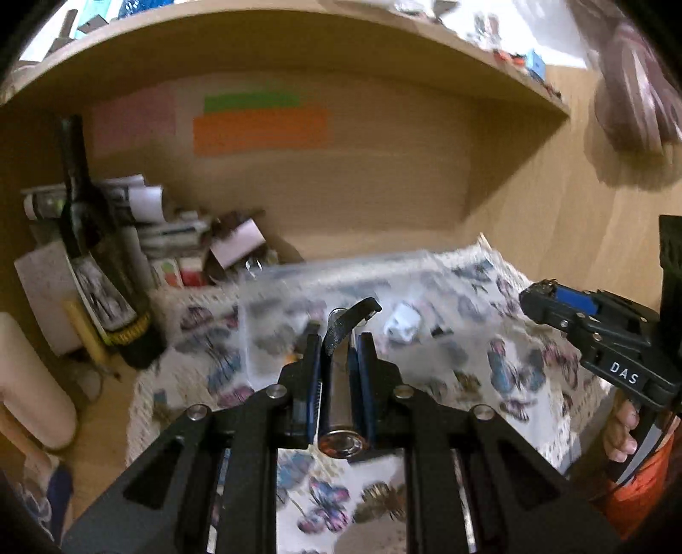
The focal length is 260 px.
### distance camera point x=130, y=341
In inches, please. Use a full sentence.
In camera coordinates, point x=130, y=341 has a depth of 8.4 inches.

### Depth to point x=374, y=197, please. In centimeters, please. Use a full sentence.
Measured from the camera, point x=374, y=197 is 45.0 centimeters away.

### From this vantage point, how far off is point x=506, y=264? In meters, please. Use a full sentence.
The range from the camera to point x=506, y=264 is 0.421 meters.

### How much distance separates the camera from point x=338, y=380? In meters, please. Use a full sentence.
In this image, the depth of point x=338, y=380 is roughly 0.090 meters.

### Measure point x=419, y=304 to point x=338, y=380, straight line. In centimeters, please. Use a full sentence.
Point x=419, y=304 and point x=338, y=380 are 31.0 centimeters apart.

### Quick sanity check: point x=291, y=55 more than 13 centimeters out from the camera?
Yes

